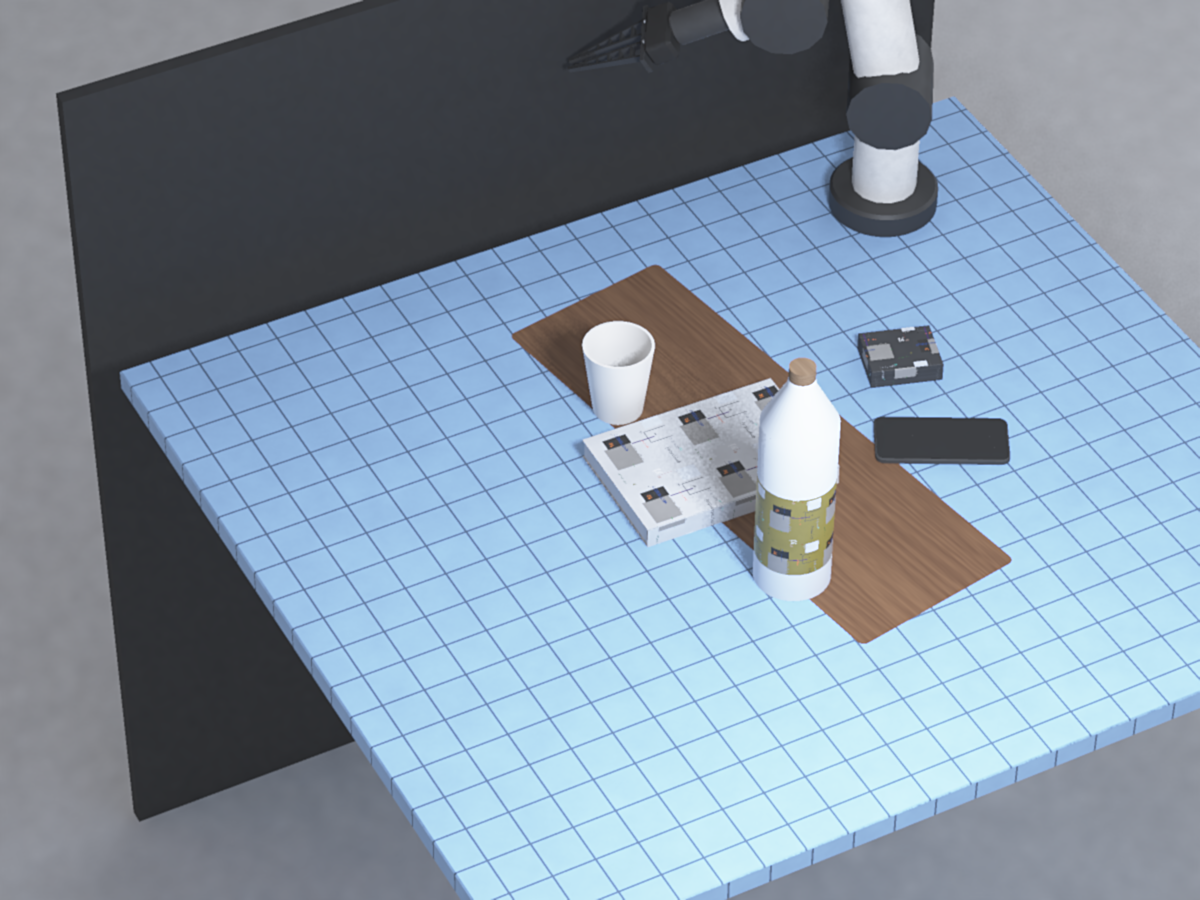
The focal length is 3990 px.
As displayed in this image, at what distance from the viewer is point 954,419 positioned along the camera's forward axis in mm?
4677

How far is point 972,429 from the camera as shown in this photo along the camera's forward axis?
4664 mm

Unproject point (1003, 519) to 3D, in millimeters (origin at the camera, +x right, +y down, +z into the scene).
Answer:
(462, 80, 4564)

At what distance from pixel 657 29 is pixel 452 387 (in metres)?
0.504

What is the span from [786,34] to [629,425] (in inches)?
20.08

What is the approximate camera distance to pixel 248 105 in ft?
15.386

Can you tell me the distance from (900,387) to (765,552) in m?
0.393

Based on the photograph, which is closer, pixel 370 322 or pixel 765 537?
pixel 765 537

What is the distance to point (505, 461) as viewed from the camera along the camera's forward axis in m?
4.632

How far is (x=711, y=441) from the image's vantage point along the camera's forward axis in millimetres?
4619

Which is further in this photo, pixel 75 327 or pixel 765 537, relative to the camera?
pixel 75 327

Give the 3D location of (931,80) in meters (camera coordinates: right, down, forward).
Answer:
(0.403, -0.450, 4.853)

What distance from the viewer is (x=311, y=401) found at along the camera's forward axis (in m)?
4.707

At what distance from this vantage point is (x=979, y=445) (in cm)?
464.4

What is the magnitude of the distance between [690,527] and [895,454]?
0.271 m

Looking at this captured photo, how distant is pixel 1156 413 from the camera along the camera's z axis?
4.700 m

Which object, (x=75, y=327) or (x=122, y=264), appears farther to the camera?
(x=75, y=327)

